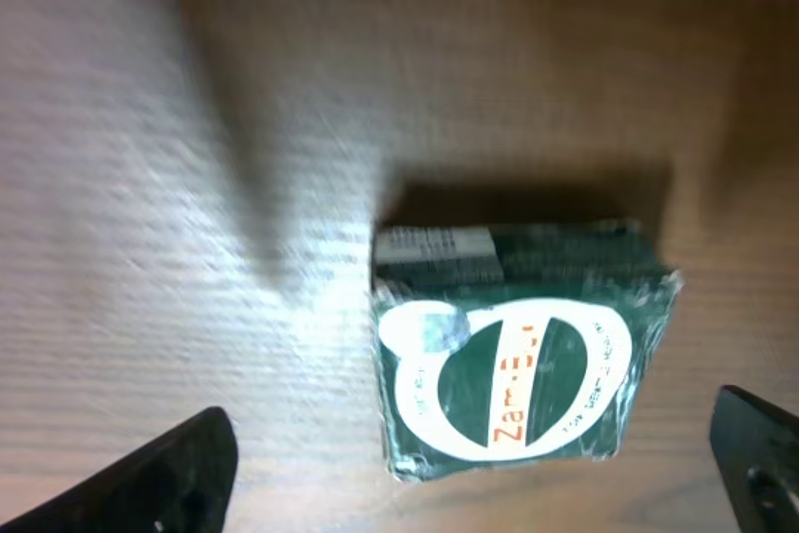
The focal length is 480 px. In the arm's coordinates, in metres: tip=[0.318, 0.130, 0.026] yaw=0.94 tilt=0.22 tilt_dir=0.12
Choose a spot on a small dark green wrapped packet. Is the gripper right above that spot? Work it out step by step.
Small dark green wrapped packet: pixel (526, 356)
Where the gripper would land: (449, 384)
Offset right in the picture ≈ 0.017 m
Offset up in the picture ≈ 0.006 m
Picture right, in the arm's axes = (cos(yaw), sin(yaw)) = (cos(0.94), sin(0.94)) = (0.590, 0.808)
Picture up, in the arm's axes = (-sin(yaw), cos(yaw)) = (-0.808, 0.590)
Move = offset right * picture right + offset up * picture up = 0.017 * (0.590, 0.808) + 0.006 * (-0.808, 0.590) = (0.005, 0.017) m
Goal = tip + move = (0.318, 0.130) + (0.005, 0.017) = (0.323, 0.147) m
Length of the move = sqrt(0.005^2 + 0.017^2) = 0.018 m
Lined up (within 0.02 m)? 0.018 < 0.02, so yes
